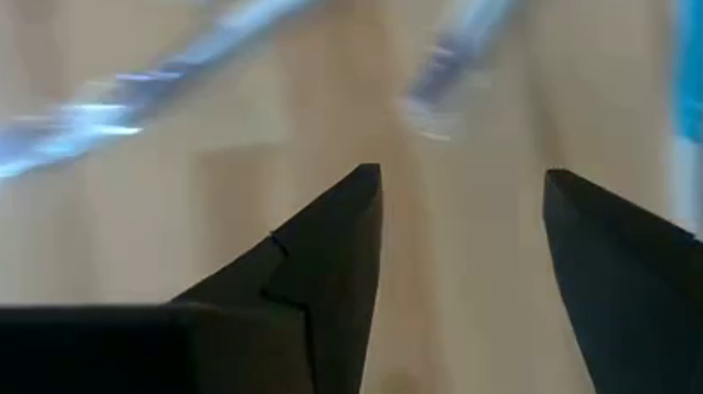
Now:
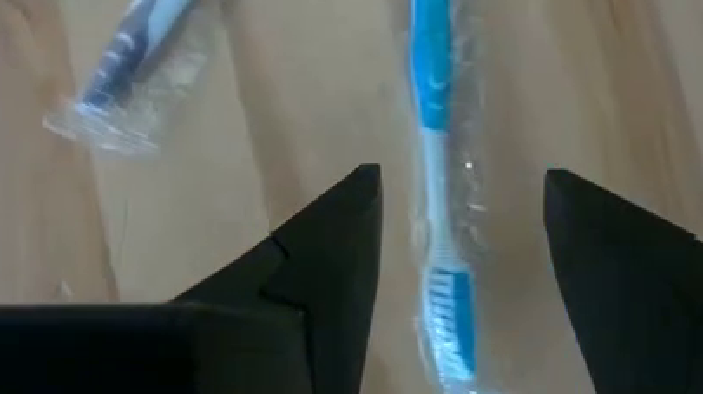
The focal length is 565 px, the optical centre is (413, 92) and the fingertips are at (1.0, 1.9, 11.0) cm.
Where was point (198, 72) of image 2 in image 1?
[494, 78]
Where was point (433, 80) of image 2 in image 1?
[693, 99]
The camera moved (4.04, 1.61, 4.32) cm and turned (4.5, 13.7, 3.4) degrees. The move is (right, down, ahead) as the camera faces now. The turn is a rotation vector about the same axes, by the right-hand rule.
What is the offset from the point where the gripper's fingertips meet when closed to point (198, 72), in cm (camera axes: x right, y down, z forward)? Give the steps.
Same point in image 1: (494, 78)
Lens distortion: small
With the camera's turn undone = (494, 78) rotated by (-4.5, -13.7, -3.4) degrees = (359, 122)
Disparity in x = 359 - 198 = 161 px
Pixels from centre = 359 - 413 = -54 px
Depth = (focal length * move right - pixels from centre * move ahead) / disparity = (565 * 4.04 - (-54) * 4.32) / 161 = (2282.6 - (-233.28)) / 161 = 2515.88 / 161 = 15.6 cm
Right of the camera = (x - centre x) * depth / focal length = (198 - 413) * 15.6 / 565 = -5.9 cm
Down from the camera = (y - centre y) * depth / focal length = (72 - 92) * 15.6 / 565 = -0.6 cm
Offset = (right, down, depth) - fingertips = (-5.9, -0.6, 15.6) - (1.0, 1.9, 11.0) = (-6.9, -2.5, 4.6) cm
Between the fingers? no
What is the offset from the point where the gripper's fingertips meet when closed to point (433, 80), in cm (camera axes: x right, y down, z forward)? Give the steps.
Same point in image 1: (693, 99)
Lens distortion: small
With the camera's turn undone = (693, 99) rotated by (-4.5, -13.7, -3.4) degrees = (542, 130)
Disparity in x = 542 - 433 = 109 px
Pixels from centre = 542 - 413 = 129 px
Depth = (focal length * move right - pixels from centre * move ahead) / disparity = (565 * 4.04 - 129 * 4.32) / 109 = (2282.6 - 557.28) / 109 = 1725.32 / 109 = 15.8 cm
Right of the camera = (x - centre x) * depth / focal length = (433 - 413) * 15.8 / 565 = 0.6 cm
Down from the camera = (y - centre y) * depth / focal length = (80 - 92) * 15.8 / 565 = -0.3 cm
Offset = (right, down, depth) - fingertips = (0.6, -0.3, 15.8) - (1.0, 1.9, 11.0) = (-0.4, -2.2, 4.8) cm
Between the fingers? no
